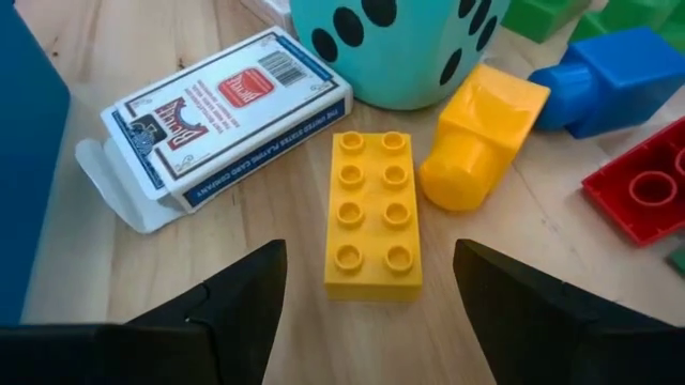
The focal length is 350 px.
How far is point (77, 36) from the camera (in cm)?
21.9
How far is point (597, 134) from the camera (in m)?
0.161
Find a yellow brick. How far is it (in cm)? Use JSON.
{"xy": [371, 273], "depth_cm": 11.2}
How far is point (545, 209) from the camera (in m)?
0.143
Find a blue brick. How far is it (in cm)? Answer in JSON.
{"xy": [617, 76], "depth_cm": 13.9}
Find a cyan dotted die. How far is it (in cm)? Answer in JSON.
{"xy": [400, 46], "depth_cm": 13.6}
